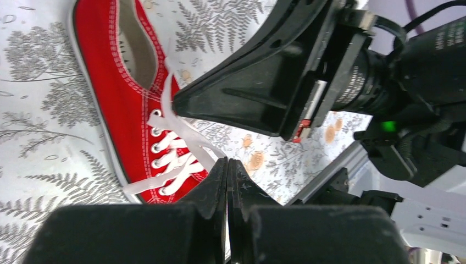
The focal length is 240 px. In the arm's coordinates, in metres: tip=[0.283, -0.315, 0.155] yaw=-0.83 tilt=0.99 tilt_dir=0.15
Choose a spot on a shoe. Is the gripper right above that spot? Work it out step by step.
Shoe: pixel (160, 170)
Going straight down, the gripper lands at: (169, 147)
Offset right in the image ≈ -0.006 m
Offset up in the image ≈ -0.022 m
Image right, in the arm's axes = (cos(yaw), sin(yaw)) = (cos(-0.83), sin(-0.83)) = (0.675, -0.738)
Image up, in the arm's axes = (-sin(yaw), cos(yaw)) = (0.738, 0.675)
Move = offset right × image right + offset up × image up = -0.006 × (0.675, -0.738) + (-0.022) × (0.738, 0.675) = (-0.020, -0.010) m
Target = tip + move = (0.283, -0.315) + (-0.020, -0.010) = (0.263, -0.325) m
Distance to move = √((-0.020)² + (-0.010)²) = 0.022 m
Lined up (within 0.02 m)? 0.022 ≥ 0.02, so no
